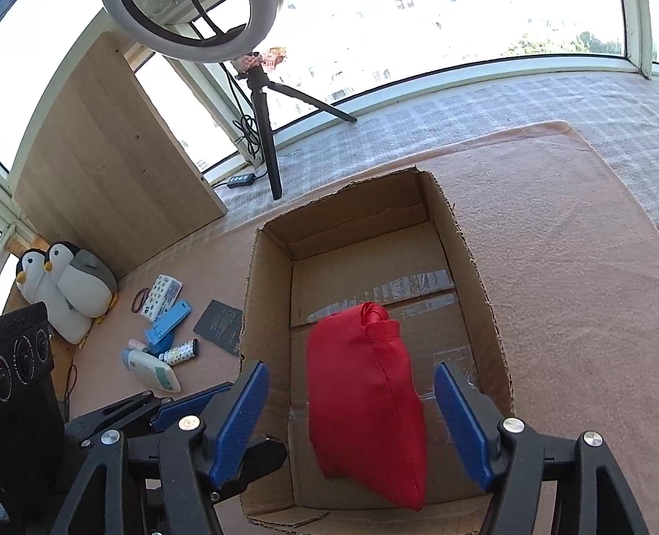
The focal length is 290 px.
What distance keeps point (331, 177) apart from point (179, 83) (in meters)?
0.361

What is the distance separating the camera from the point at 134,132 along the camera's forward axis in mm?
363

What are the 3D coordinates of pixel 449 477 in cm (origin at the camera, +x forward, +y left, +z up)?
(14.9, -7.9, -14.1)

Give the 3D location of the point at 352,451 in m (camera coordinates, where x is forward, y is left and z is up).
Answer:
(0.148, -0.012, -0.108)

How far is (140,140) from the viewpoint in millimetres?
375

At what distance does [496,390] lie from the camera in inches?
5.33

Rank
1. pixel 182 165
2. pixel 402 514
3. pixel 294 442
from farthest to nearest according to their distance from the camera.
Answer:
pixel 182 165 → pixel 294 442 → pixel 402 514

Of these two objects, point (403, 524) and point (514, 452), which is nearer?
point (514, 452)

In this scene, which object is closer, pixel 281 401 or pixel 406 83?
pixel 281 401

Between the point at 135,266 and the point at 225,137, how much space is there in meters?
0.347

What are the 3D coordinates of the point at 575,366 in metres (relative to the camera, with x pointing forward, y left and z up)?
(0.149, -0.177, -0.069)

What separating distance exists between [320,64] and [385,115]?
0.507ft

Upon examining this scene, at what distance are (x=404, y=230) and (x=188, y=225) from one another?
0.397 m

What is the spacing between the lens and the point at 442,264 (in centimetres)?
23.9

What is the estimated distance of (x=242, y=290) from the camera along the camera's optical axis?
13.70 inches

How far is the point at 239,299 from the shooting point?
341 millimetres

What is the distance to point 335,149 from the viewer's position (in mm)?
438

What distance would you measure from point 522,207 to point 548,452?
250 mm

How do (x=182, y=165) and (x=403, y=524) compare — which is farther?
(x=182, y=165)

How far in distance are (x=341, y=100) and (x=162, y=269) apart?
457 millimetres

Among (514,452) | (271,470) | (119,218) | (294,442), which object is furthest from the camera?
(119,218)

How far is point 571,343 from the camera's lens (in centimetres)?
15.9

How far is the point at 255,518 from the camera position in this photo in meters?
0.134
